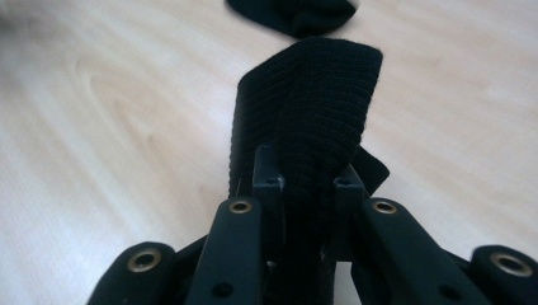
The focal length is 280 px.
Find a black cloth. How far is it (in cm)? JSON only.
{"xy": [303, 18], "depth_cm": 24.3}
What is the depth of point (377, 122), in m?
0.210
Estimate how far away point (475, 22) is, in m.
0.282
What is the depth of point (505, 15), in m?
0.289
